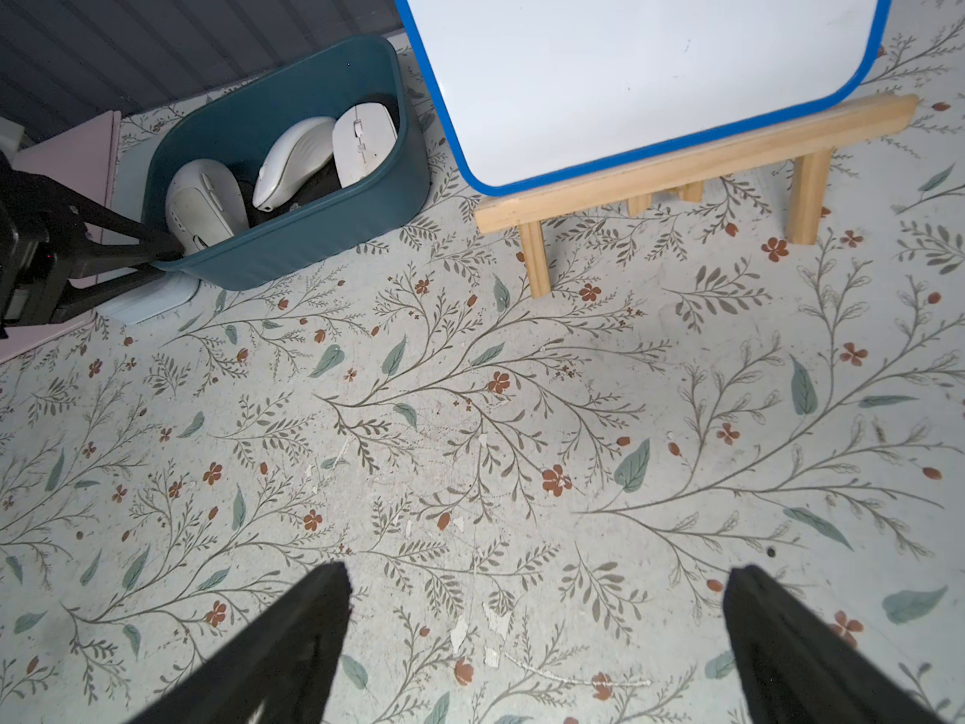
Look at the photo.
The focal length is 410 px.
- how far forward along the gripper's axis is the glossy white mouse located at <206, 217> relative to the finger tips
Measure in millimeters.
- 280 mm or so.
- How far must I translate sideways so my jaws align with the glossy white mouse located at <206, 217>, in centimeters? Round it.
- That's 28 cm to the left.
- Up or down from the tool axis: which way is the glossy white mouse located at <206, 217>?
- Shift up.
